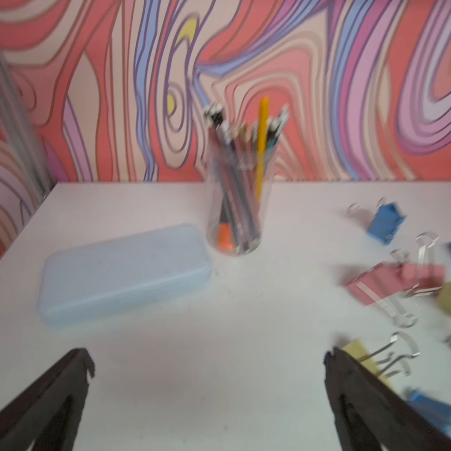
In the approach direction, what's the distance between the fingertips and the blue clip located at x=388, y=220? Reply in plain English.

The blue clip located at x=388, y=220 lies ahead of the gripper tips, along the gripper axis, by 260 millimetres.

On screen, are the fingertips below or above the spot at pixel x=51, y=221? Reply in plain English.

The fingertips appear below the spot at pixel x=51, y=221 in the image.

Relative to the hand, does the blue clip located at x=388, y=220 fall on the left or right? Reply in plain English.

The side of the gripper that the blue clip located at x=388, y=220 is on is the right.

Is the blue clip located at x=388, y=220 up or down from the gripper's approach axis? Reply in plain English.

In the end effector's frame, pointing straight at the blue clip located at x=388, y=220 requires the gripper to move down.

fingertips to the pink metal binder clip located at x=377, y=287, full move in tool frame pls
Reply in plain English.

The TCP reaches the pink metal binder clip located at x=377, y=287 after a tool-frame translation of 199 millimetres right, 106 millimetres down and 164 millimetres forward.

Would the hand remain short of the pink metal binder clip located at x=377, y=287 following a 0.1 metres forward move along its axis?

yep

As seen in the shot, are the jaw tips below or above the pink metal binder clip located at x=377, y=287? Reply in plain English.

The jaw tips appear below the pink metal binder clip located at x=377, y=287 in the shot.

